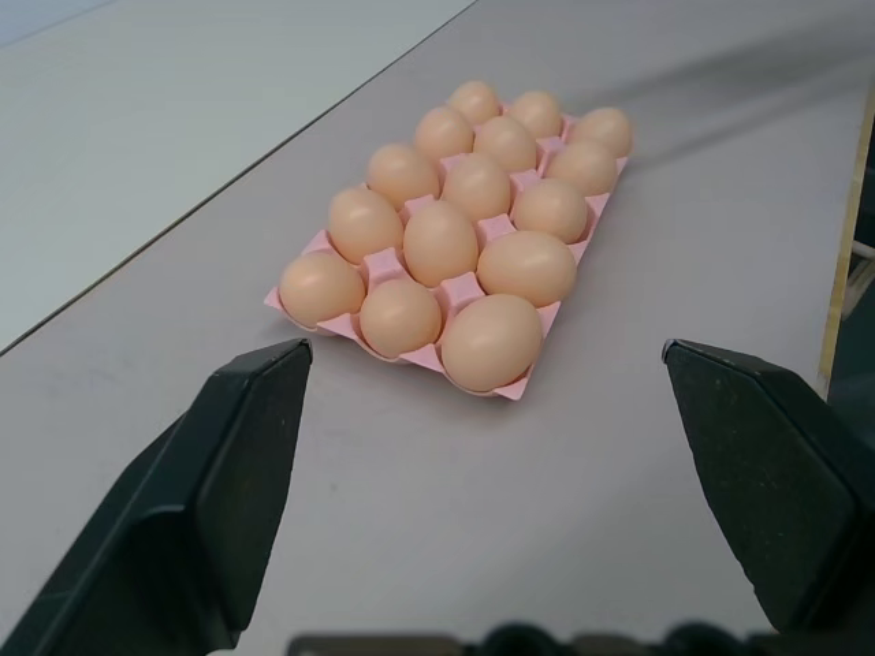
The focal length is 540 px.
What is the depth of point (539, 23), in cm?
51.6
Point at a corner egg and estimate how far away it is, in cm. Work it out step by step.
Position in the image: (529, 265)
Edge pixels: (482, 253), (574, 279)
Apparent size = sqrt((574 - 482)^2 + (279 - 253)^2) = 96 px
Real size: about 4.5 cm
Distance from the camera = focal length * real size / apparent size = 540 * 4.5 / 96 = 25.3 cm
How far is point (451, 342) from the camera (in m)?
0.237
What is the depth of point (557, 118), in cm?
34.9
